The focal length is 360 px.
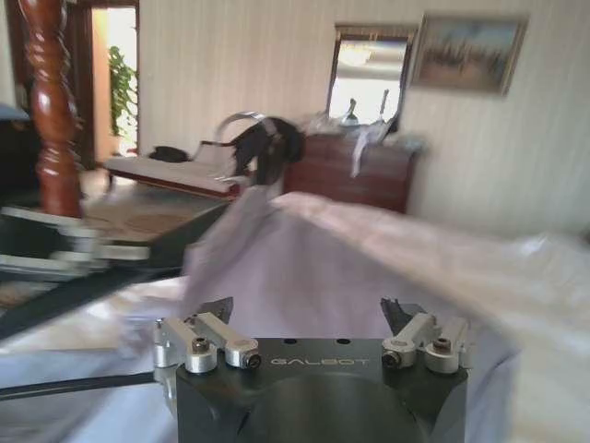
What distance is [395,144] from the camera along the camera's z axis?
304.0 cm

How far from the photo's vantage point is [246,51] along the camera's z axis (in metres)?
3.807

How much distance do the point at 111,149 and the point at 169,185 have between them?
8.290 ft

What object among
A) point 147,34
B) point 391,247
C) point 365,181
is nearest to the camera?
point 391,247

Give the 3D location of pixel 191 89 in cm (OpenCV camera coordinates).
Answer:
(-113.9, -154.6, 414.2)

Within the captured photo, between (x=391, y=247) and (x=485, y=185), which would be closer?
(x=391, y=247)

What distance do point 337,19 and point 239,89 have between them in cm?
122.9

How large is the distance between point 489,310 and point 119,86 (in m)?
5.868

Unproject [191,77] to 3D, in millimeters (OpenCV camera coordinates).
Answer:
(-1132, -1684, 4112)

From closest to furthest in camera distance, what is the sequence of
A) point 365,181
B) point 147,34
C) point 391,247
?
point 391,247 < point 365,181 < point 147,34

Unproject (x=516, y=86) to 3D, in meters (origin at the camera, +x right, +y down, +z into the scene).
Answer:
(1.930, -1.174, 3.039)

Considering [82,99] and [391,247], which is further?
[82,99]

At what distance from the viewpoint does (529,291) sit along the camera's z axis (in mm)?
1021

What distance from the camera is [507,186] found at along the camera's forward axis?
3234mm

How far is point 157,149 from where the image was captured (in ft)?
13.856

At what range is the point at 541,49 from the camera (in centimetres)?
292.6

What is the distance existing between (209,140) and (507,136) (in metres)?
3.037

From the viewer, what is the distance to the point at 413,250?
1.259 metres

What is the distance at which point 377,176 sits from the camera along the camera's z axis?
10.280ft

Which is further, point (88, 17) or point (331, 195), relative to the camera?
point (88, 17)

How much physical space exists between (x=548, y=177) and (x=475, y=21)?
1.484 metres

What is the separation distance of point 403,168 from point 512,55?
4.298ft

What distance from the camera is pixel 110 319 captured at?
2.121 ft
